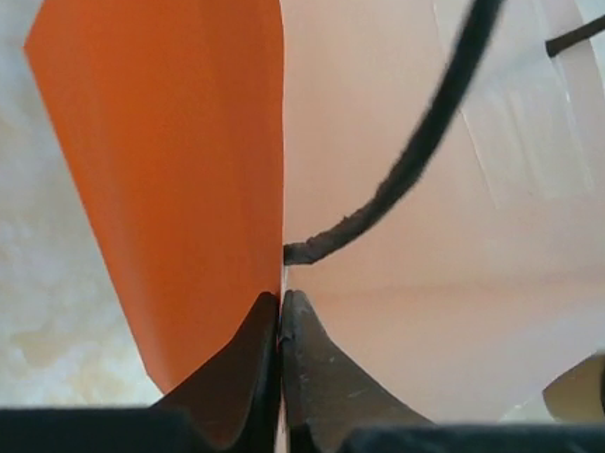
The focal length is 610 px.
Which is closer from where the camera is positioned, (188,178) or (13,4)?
(188,178)

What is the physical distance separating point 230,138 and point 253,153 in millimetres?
11

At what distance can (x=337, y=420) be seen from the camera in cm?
7.4

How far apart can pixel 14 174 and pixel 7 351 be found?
0.400ft

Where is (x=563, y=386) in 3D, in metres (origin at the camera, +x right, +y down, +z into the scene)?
(0.253, 0.155, 0.596)

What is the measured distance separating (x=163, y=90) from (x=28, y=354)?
0.946ft

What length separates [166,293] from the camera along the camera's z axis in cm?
20.2

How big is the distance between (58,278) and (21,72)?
0.15 m

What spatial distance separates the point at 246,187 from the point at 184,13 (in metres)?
0.05

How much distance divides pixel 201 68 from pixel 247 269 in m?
0.06

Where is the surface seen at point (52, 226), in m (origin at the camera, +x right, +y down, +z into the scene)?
(-0.178, 0.000, 0.424)

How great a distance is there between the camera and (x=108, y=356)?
0.42 m

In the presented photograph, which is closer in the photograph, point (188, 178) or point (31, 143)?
point (188, 178)

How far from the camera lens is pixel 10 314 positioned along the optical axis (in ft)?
1.31

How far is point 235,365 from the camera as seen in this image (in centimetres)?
9.6

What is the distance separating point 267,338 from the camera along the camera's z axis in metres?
0.11

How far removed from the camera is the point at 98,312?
42.8cm

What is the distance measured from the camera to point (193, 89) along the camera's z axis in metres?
0.17

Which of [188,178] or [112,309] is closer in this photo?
[188,178]

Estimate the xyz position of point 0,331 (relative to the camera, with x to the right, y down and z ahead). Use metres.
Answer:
(-0.201, 0.070, 0.394)

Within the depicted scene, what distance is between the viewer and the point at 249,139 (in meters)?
0.15
